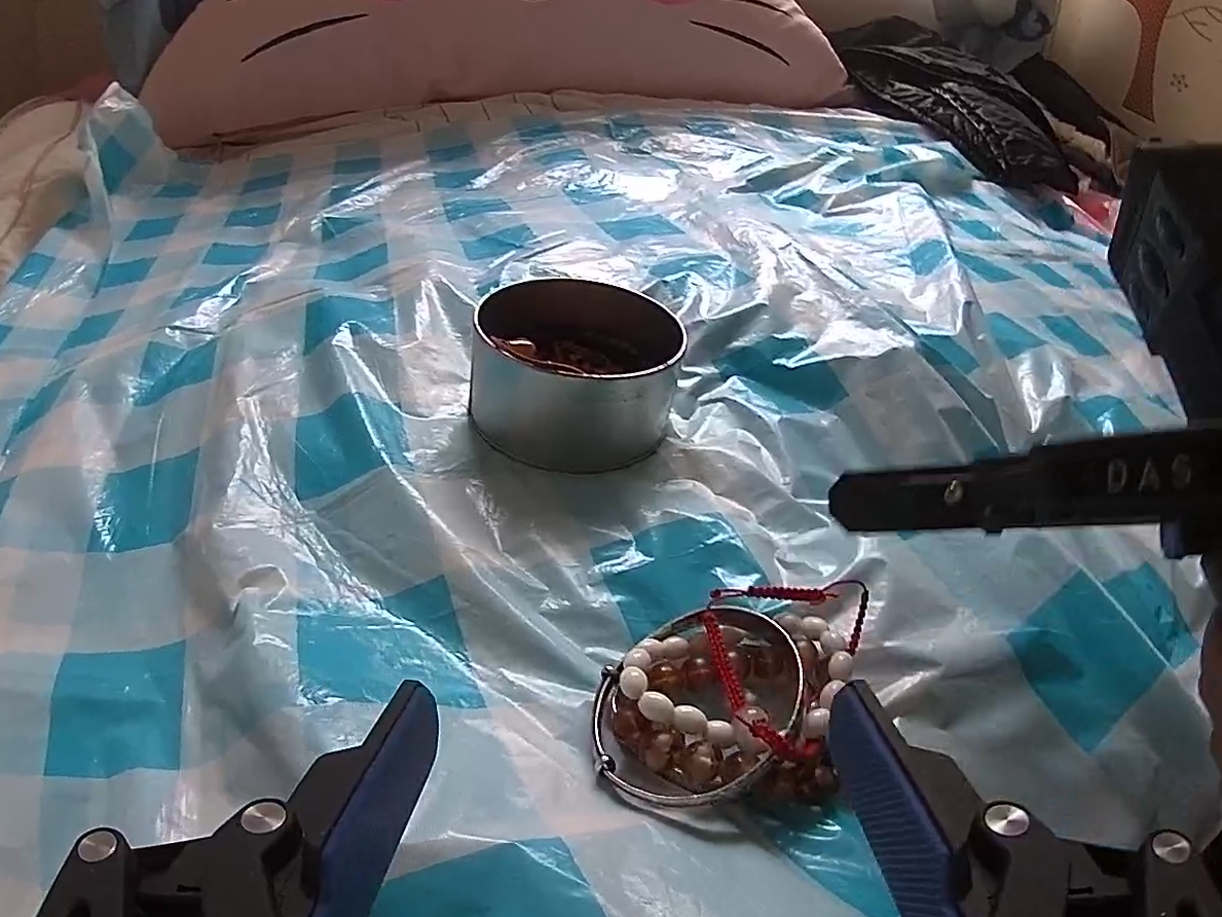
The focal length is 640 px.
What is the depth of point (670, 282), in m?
0.374
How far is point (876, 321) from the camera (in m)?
0.331
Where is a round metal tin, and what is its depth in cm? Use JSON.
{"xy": [579, 392], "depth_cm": 24.7}
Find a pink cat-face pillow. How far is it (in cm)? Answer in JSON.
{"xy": [491, 1], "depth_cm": 63.2}
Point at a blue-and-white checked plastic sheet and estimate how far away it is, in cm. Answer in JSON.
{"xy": [152, 494], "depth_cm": 22.9}
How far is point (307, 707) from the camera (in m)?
0.151
